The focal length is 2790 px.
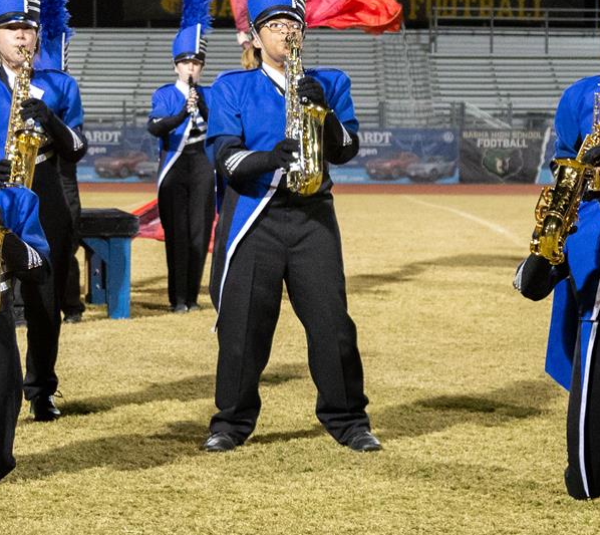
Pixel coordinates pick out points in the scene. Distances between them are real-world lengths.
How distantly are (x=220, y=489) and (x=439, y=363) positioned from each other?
5.50m

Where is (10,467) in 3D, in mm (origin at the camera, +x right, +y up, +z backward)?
(-1002, -691, -9669)

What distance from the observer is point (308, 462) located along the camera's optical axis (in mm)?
10382

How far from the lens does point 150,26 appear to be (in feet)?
217

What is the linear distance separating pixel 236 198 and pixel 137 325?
6.57m

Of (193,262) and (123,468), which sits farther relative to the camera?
(193,262)

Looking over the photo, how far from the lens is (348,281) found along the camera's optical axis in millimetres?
22463

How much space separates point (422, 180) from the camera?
176 ft

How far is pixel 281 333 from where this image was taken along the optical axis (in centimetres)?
1707

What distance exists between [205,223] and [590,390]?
10427 millimetres

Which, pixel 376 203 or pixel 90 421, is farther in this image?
pixel 376 203

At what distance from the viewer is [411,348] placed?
15986mm

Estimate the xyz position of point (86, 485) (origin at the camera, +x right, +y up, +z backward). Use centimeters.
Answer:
(-74, -75, -965)

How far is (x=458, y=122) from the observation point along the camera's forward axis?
56.0 m

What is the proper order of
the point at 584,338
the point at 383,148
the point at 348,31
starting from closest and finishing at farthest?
the point at 584,338 → the point at 383,148 → the point at 348,31

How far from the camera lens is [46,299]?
39.2ft

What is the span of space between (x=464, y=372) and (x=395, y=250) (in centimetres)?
1312

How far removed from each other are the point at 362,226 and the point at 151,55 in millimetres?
34850

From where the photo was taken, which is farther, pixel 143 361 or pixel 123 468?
pixel 143 361

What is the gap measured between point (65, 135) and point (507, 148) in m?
42.7

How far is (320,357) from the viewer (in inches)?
423

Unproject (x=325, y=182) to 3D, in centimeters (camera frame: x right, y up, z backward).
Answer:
(10, 33, -1074)

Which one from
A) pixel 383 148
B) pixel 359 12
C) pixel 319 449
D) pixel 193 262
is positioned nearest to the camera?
pixel 319 449
